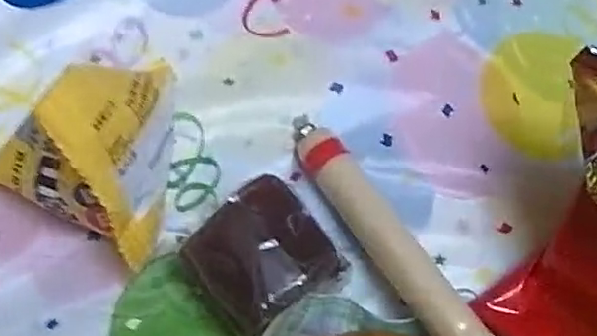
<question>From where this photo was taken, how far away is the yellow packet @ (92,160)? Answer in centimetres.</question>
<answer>15.9 cm</answer>
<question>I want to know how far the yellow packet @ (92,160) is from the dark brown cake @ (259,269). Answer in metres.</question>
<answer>0.047 m</answer>
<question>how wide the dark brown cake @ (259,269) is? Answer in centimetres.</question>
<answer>3.4 cm</answer>
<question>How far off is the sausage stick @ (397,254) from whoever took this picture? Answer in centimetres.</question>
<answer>19.4 cm</answer>
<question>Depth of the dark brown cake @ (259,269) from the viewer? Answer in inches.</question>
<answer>6.9 in</answer>
